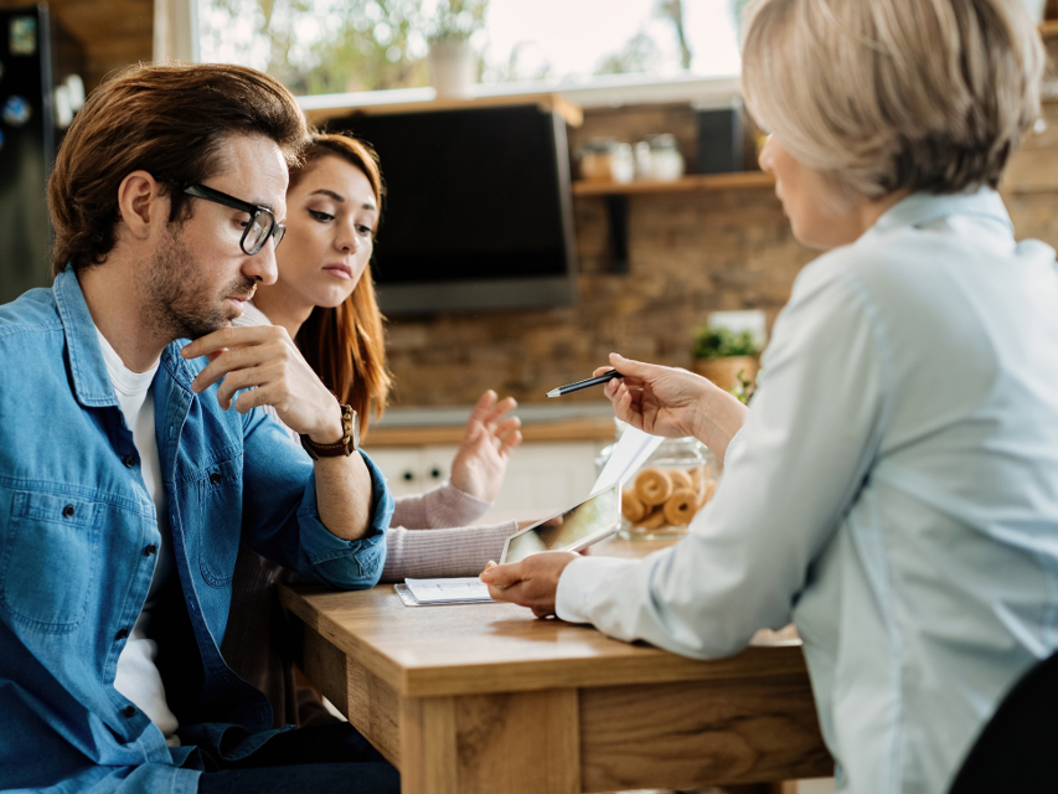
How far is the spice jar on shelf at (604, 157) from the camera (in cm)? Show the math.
Edge pixels: (580, 160), (634, 160)
True size ~ 17.5 cm
Size in pixels = 634 - 580 = 54 px
Focal length ~ 1200 px
Distance from the camera = focal length * true size / size in pixels = 1200 * 17.5 / 54 = 388.9 cm
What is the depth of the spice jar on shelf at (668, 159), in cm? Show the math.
Edge pixels: (665, 133), (665, 180)
True size ~ 15.5 cm
Size in pixels = 180 - 133 = 47 px
Distance from the camera = focal length * true size / size in pixels = 1200 * 15.5 / 47 = 395.7 cm
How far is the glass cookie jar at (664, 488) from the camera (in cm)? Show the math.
Edge pixels: (705, 446), (624, 537)
True size ~ 18.2 cm
Size in pixels = sqrt((705 - 624)**2 + (537 - 446)**2) = 122 px
Distance from the camera = focal length * true size / size in pixels = 1200 * 18.2 / 122 = 179.0 cm
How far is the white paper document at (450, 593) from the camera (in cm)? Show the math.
Edge pixels: (398, 592), (487, 590)
True size ~ 10.9 cm
Size in pixels = sqrt((487 - 398)**2 + (592 - 590)**2) = 89 px
Distance from the camera = focal length * true size / size in pixels = 1200 * 10.9 / 89 = 147.0 cm
